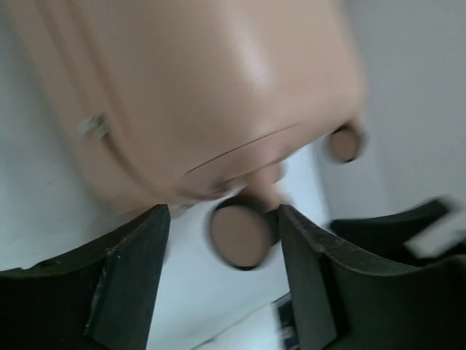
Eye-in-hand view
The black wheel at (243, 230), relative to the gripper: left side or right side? right
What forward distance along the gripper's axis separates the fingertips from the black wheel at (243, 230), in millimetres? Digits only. 15
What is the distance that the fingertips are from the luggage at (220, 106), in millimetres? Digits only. 64
